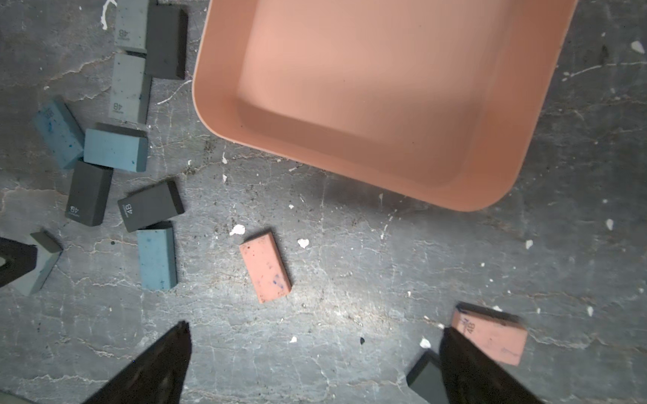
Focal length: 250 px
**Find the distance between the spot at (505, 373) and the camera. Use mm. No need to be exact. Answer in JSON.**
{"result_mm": 72}

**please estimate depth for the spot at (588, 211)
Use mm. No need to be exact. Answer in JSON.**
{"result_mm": 175}

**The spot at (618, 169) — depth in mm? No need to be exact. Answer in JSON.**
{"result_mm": 171}

